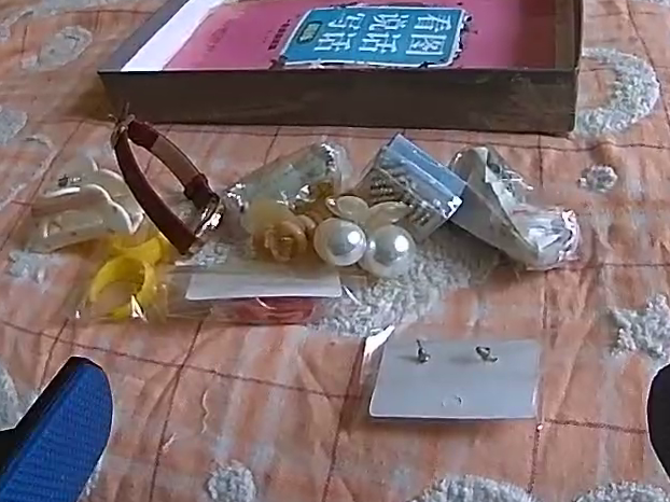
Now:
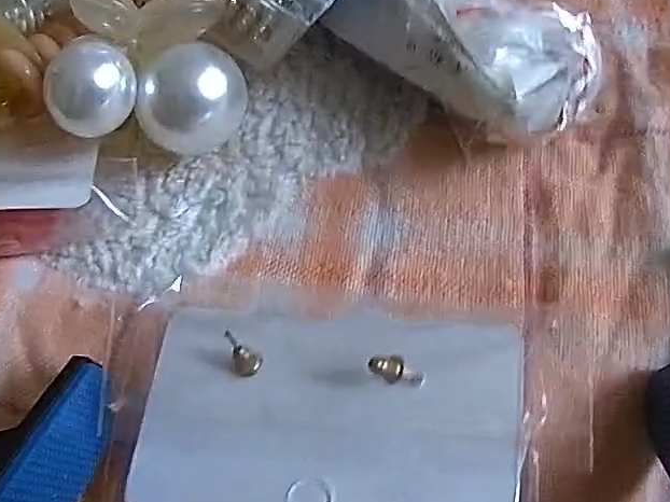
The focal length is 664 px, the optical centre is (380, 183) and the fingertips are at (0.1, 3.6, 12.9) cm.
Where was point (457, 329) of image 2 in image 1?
[512, 341]
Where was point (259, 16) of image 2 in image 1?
[422, 214]
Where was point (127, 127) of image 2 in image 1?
[357, 263]
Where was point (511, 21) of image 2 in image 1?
[537, 216]
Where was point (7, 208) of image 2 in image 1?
[299, 296]
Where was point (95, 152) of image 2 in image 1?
[337, 273]
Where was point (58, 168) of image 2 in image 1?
[319, 280]
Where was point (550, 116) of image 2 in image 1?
[553, 257]
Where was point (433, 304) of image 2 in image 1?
[502, 336]
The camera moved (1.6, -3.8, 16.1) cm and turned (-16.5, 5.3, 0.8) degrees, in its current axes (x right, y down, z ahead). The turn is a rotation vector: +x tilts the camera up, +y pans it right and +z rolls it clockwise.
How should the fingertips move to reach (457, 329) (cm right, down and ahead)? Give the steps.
In image 1: (512, 341)
Lens distortion: small
With the camera's turn undone = (512, 341) rotated by (16.5, -5.3, -0.8) degrees = (447, 145)
Disparity in y = 145 - 329 = -184 px
Pixels from centre = 145 - 183 = -38 px
Depth = (focal length * move down - pixels from centre * move ahead) / disparity = (664 * (-3.8) - (-38) * 16.1) / (-184) = (-2523.2 - (-611.8)) / (-184) = -1911.4 / (-184) = 10.4 cm
Right of the camera = (x - centre x) * depth / focal length = (457 - 380) * 10.4 / 664 = 1.2 cm
Down from the camera = (y - centre y) * depth / focal length = (329 - 183) * 10.4 / 664 = 2.3 cm
From the fingertips = (right, down, depth) - fingertips = (1.2, 2.3, 10.4) - (0.1, 3.6, 12.9) = (1.1, -1.3, -2.5) cm
Would the fingertips close on that exact spot? no
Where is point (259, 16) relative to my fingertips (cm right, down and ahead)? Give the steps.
In image 1: (422, 214)
Lens distortion: small
With the camera's turn undone = (422, 214) rotated by (16.5, -5.3, -0.8) degrees = (359, 19)
Disparity in x = 359 - 259 = 100 px
Pixels from centre = 359 - 380 = -21 px
Depth = (focal length * move right - pixels from centre * move ahead) / disparity = (664 * 1.6 - (-21) * 16.1) / 100 = (1062.4 - (-338.1)) / 100 = 1400.5 / 100 = 14.0 cm
Right of the camera ≈ -2.7 cm
Down from the camera ≈ -3.6 cm
From the fingertips = (right, down, depth) - fingertips = (-2.7, -3.6, 14.0) - (0.1, 3.6, 12.9) = (-2.8, -7.2, 1.1) cm
Would the fingertips close on that exact spot? no
